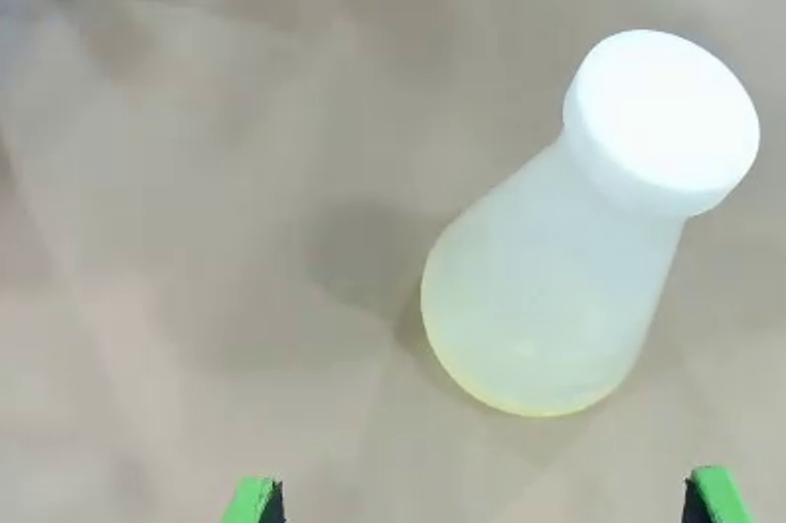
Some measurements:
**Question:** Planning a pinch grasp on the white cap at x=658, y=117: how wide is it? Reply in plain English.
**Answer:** 5 cm, roughly.

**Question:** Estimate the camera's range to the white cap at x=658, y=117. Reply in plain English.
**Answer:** Somewhere near 17 cm.

